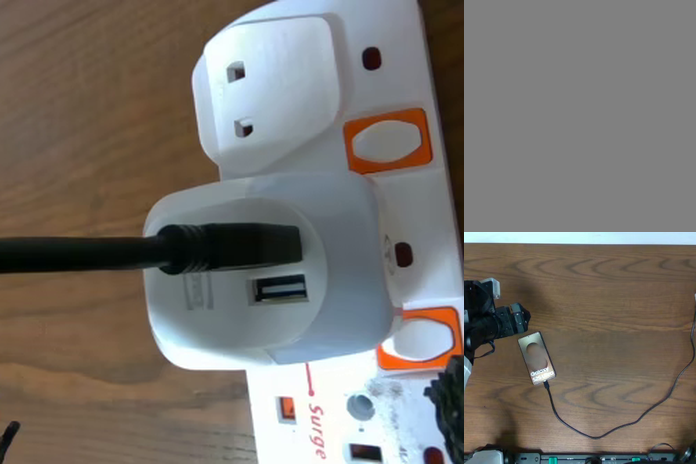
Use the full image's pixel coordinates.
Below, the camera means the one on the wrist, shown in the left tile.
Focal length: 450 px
Relative to where the hand is now, is the white adapter @ (257, 297) left or right? Right.
Where along the depth axis is the white adapter @ (257, 297), counting from the camera? 11.0 cm.
